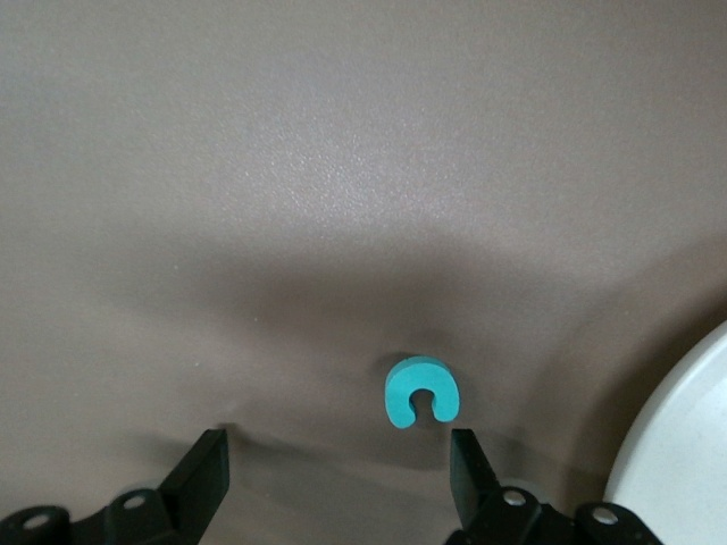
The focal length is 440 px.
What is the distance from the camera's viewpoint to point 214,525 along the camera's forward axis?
6.21 inches

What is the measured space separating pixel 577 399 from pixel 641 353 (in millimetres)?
27

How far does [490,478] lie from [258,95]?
13.4 cm

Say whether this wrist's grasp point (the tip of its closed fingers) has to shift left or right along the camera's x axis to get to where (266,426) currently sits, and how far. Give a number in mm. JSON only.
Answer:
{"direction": "left", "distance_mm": 25}

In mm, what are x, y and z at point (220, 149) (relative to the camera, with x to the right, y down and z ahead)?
(-48, -42, 143)

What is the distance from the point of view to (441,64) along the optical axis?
141 mm

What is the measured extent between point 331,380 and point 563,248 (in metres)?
0.091

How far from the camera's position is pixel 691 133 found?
0.473ft

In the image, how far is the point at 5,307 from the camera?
0.148m

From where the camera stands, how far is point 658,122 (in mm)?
144

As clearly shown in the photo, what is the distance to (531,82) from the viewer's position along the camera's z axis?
0.142m

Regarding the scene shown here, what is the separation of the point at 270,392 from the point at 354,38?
12.1 cm

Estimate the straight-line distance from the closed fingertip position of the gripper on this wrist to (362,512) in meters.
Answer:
0.025

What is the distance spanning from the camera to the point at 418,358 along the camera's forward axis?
0.150m

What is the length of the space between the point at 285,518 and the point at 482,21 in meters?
0.182

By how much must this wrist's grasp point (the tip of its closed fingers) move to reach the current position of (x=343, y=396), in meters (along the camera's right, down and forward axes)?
(0.002, -0.021, -0.011)

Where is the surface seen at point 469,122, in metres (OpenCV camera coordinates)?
(0.033, -0.051, 0.143)

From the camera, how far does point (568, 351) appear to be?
0.498 ft

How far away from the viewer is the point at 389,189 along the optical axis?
14.5 cm

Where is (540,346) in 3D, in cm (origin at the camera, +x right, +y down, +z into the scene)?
(6.0, 2.4, 15.2)

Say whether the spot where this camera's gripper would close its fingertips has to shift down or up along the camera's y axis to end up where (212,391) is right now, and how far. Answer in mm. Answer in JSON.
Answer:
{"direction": "up", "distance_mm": 23}

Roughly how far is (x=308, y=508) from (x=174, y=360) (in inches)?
2.79
